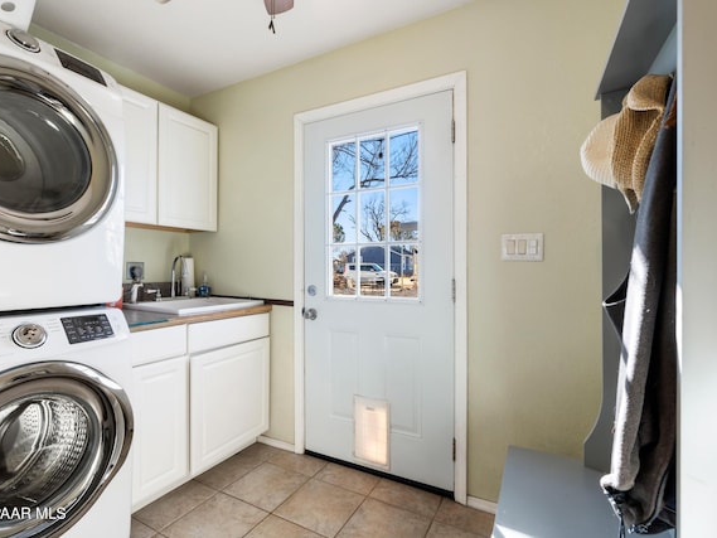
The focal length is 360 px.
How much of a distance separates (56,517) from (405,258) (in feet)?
5.41

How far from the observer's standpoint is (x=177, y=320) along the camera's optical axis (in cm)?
167

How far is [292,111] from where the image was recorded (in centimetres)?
218

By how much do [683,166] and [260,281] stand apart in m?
2.10

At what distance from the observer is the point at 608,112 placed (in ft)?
3.99

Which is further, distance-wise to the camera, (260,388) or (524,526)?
(260,388)

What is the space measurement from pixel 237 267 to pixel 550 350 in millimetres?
1875

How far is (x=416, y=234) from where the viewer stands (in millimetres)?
1856

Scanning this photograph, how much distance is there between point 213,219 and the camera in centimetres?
244

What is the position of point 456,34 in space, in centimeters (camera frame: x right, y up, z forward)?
(47, 114, 176)

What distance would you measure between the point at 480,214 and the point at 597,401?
0.92 m

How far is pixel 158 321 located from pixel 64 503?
711 millimetres

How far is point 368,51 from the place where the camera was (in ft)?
6.44

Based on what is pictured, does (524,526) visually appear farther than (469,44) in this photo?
No

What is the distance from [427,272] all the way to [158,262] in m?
1.82

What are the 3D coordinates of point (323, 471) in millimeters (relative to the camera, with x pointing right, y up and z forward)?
(-200, -1134, 1990)

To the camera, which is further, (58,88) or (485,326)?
(485,326)

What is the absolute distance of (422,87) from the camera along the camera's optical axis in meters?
1.81

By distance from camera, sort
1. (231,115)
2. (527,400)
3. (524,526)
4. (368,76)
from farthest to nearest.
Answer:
1. (231,115)
2. (368,76)
3. (527,400)
4. (524,526)

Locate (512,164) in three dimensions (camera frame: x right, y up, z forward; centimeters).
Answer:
(69, 47, 165)

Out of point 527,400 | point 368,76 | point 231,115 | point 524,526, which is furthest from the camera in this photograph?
point 231,115

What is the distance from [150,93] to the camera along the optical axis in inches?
91.6

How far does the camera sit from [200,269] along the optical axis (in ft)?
8.35
